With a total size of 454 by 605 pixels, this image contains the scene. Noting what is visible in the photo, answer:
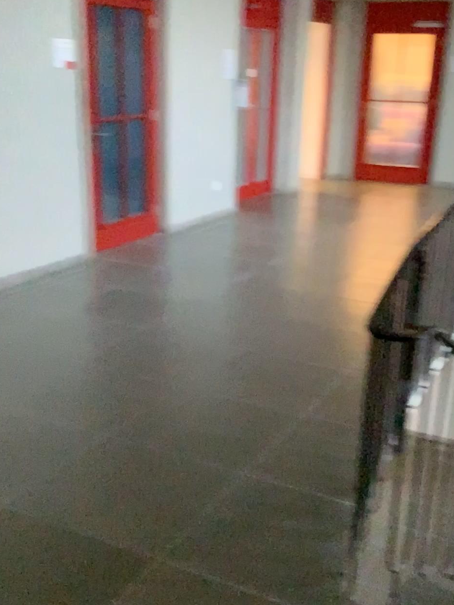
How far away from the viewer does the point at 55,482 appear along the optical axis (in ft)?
10.1

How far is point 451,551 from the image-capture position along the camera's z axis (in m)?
2.81

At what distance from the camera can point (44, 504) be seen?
2915 mm

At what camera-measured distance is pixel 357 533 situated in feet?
8.91

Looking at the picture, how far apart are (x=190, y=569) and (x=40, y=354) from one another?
2.10 metres

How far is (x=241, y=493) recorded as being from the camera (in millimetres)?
3039

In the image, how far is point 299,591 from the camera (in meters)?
2.46

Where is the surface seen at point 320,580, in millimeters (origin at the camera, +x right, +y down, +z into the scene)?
(310, 916, 2518)

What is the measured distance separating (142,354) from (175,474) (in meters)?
1.35

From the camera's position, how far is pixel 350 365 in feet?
14.3

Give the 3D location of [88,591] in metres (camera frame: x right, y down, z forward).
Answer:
(-0.44, 0.92, 2.42)

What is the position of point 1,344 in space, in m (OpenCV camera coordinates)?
(-1.31, 0.24, 4.48)

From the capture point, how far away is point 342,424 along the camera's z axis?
143 inches

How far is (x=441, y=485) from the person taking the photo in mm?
3055
